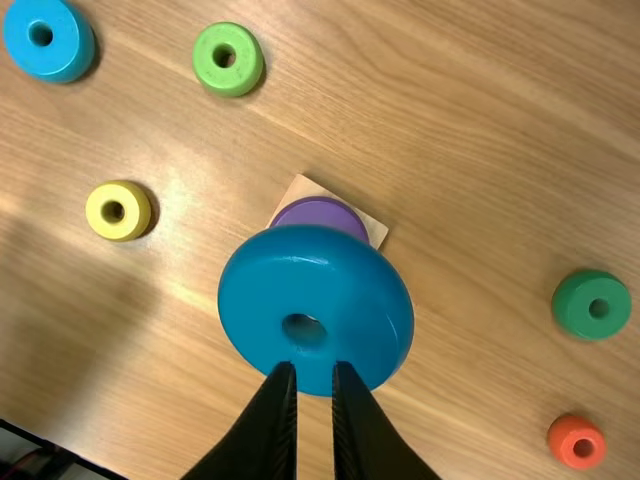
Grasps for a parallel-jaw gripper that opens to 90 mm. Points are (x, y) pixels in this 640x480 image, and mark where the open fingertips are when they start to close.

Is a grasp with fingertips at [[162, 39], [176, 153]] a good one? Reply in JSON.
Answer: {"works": false, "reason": "misses"}

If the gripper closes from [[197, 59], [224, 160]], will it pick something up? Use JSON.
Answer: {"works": false, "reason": "finger_hits_object"}

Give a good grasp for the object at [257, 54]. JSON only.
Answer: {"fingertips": [[190, 92], [270, 36]]}

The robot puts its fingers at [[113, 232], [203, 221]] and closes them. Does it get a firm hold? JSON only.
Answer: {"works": false, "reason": "finger_hits_object"}

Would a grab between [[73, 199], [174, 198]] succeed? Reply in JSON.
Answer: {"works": true}

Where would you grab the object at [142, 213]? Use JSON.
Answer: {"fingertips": [[118, 167], [130, 253]]}

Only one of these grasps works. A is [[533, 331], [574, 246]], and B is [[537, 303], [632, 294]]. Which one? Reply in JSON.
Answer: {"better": "B", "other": "slips"}

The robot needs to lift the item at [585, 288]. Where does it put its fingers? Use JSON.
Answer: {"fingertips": [[564, 343], [605, 259]]}

